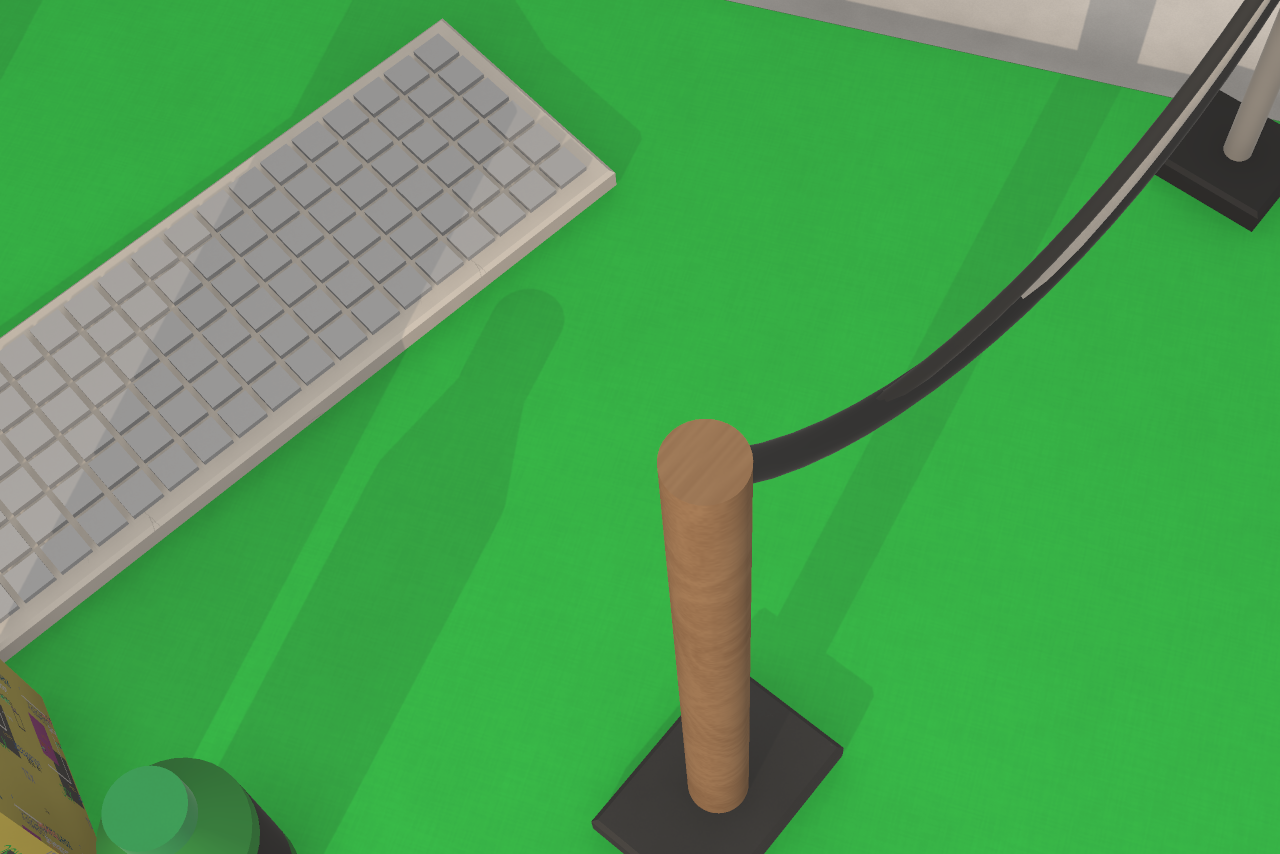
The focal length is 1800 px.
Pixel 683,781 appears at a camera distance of 28.3 inches.
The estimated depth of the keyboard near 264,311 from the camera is 32.5 inches.
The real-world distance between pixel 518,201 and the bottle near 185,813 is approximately 13.6 inches.
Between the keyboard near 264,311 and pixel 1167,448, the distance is 16.1 inches.
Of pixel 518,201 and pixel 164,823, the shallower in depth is pixel 164,823.
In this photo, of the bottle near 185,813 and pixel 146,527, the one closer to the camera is the bottle near 185,813.
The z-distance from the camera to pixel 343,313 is 32.6 inches.
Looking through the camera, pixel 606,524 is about 31.0 inches away.
